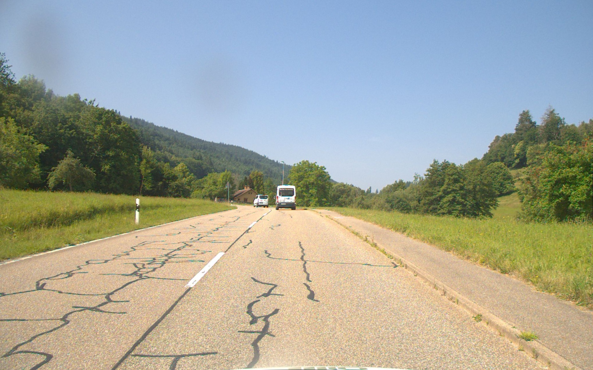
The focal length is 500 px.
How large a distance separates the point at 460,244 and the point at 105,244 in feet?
29.0

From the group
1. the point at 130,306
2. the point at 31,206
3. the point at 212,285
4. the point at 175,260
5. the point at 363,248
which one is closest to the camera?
the point at 130,306

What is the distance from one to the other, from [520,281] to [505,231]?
587 cm

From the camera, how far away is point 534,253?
8936 mm

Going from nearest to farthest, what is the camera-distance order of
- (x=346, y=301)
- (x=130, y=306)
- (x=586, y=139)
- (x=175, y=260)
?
(x=130, y=306) < (x=346, y=301) < (x=175, y=260) < (x=586, y=139)

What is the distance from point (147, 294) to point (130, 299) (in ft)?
1.20

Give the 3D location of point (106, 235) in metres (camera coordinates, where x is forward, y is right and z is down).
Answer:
(14.98, -5.85, 1.54)

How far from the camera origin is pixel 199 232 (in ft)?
55.3

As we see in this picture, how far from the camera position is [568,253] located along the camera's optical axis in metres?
8.79

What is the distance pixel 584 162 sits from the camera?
28.6 metres

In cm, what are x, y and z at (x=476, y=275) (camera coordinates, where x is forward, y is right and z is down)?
(820, 289, 147)

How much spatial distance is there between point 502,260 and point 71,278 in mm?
7443

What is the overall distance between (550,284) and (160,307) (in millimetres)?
5442

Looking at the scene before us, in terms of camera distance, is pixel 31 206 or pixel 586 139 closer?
pixel 31 206

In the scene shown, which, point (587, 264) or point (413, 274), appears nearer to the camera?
point (587, 264)

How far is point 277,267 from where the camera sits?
9.48 m

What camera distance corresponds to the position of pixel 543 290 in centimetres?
716

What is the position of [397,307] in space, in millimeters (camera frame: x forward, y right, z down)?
(6428, 1240, 1542)

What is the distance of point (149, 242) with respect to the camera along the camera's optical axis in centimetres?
1367

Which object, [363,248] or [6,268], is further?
[363,248]

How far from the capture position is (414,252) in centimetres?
1117

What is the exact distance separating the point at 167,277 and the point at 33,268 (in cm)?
278

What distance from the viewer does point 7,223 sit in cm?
1322
